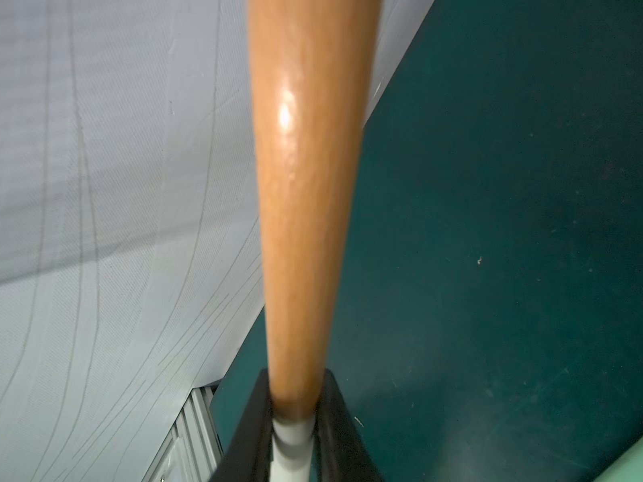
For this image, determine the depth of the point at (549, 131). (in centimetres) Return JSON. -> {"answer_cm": 20.1}
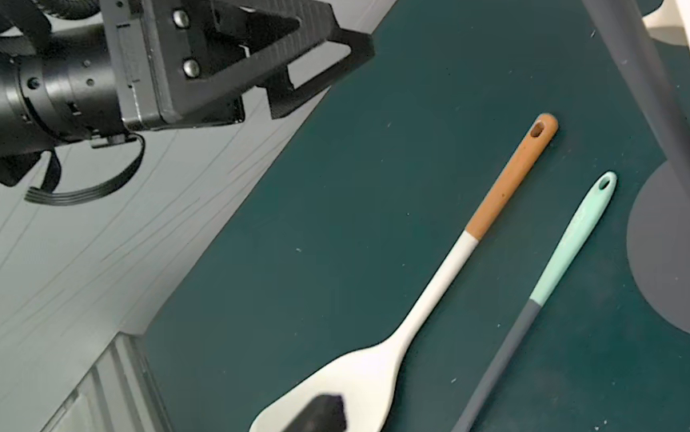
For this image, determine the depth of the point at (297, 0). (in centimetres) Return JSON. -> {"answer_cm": 27.3}
